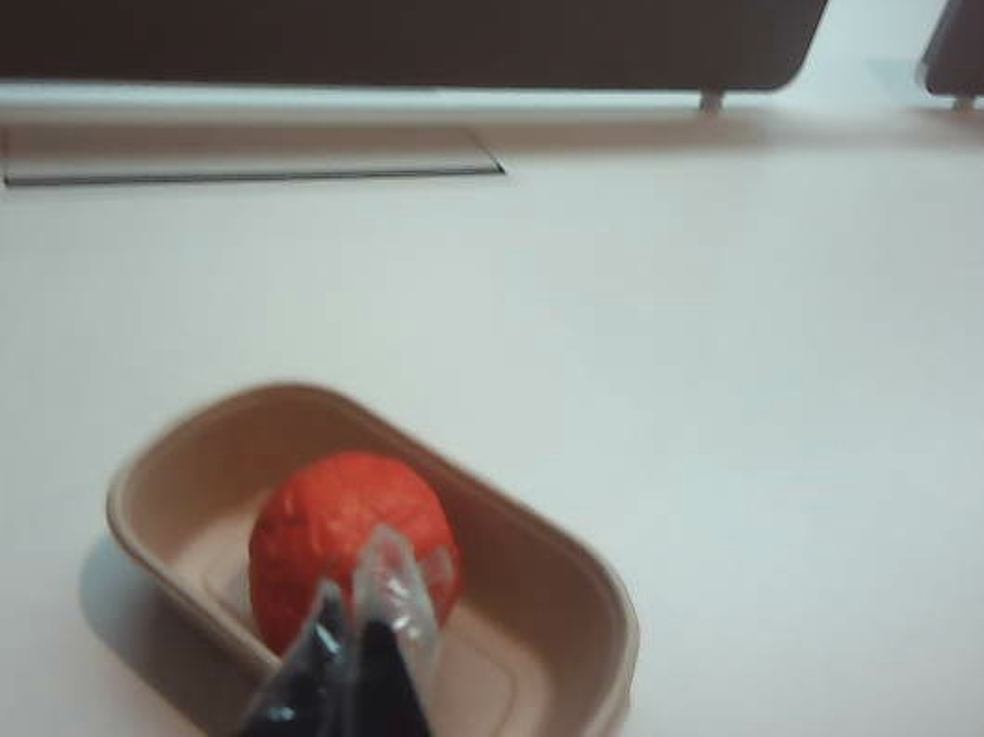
The TCP must translate sideways to align with the lunchbox at (x=541, y=630), by 48 millimetres right.
